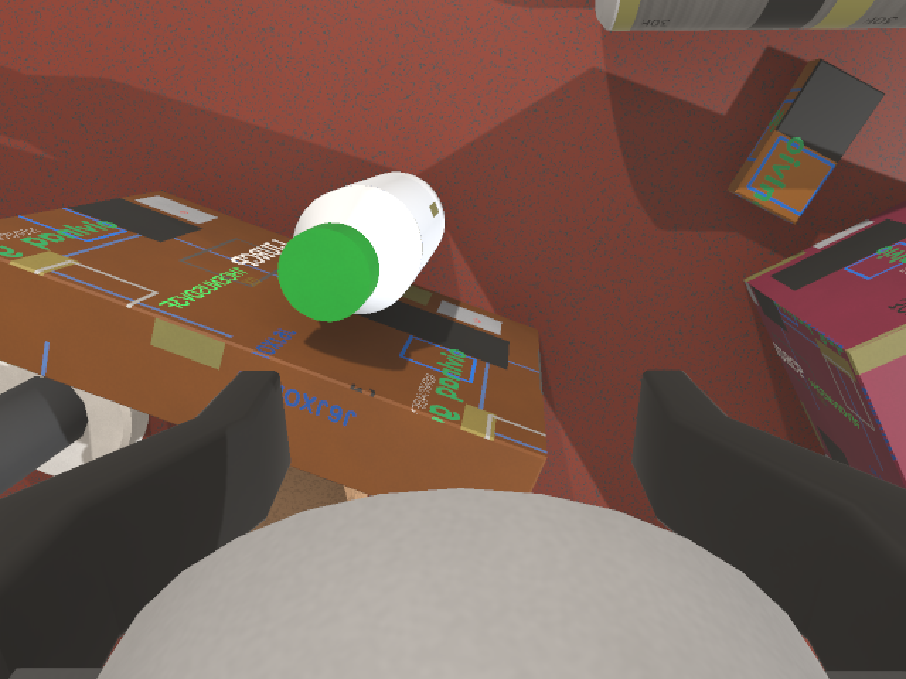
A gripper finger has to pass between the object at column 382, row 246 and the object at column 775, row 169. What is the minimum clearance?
133 millimeters.

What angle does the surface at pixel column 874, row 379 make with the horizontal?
0°.

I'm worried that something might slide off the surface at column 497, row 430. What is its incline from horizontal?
90°.

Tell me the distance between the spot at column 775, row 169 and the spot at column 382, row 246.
182 millimeters.

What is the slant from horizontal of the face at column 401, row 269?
67°.

